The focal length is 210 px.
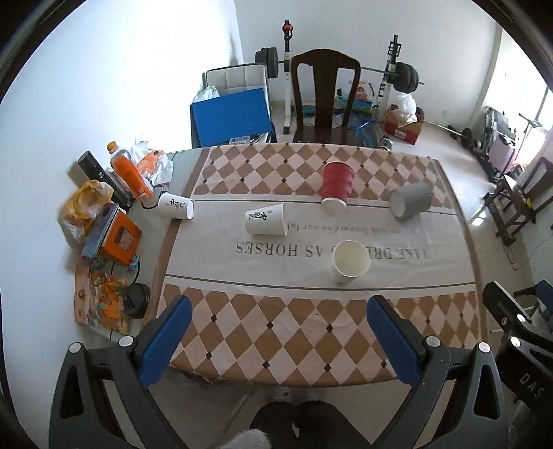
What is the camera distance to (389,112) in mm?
1733

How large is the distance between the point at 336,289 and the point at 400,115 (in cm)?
208.5

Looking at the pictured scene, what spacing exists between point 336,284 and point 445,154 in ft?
8.004

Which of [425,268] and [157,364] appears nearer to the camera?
[157,364]

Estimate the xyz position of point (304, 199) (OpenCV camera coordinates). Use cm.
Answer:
(7.2, -9.5, 56.3)

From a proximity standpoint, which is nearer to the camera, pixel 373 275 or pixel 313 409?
pixel 373 275

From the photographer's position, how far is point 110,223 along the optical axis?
417mm

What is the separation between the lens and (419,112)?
66.96 inches

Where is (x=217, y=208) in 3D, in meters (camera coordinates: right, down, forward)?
(-0.166, -0.072, 0.567)

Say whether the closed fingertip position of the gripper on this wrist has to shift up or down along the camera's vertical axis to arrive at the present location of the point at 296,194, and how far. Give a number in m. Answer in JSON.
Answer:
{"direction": "up", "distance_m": 0.144}

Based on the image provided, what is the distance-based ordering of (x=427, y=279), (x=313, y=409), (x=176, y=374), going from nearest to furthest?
(x=427, y=279) < (x=313, y=409) < (x=176, y=374)

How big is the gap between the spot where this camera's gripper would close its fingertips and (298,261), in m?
0.350

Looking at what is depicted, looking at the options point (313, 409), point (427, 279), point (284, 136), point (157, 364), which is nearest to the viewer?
point (157, 364)

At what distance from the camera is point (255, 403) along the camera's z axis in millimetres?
809

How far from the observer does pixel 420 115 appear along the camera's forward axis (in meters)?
1.650

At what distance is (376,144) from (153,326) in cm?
194.4

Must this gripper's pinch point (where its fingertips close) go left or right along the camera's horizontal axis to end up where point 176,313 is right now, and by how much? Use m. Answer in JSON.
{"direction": "left", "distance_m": 0.051}

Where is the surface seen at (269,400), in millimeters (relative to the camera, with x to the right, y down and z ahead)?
(-39, 816, 811)

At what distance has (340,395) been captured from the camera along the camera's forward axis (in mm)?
826

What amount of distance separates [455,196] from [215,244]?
2.619ft

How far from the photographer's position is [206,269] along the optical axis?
48.0 cm

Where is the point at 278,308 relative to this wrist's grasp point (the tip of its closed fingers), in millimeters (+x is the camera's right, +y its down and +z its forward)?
(1, 120, 296)

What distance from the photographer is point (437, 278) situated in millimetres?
422

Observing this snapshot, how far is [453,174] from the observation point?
1569mm

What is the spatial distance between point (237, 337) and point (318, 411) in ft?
1.742

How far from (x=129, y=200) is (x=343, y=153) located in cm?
74.7
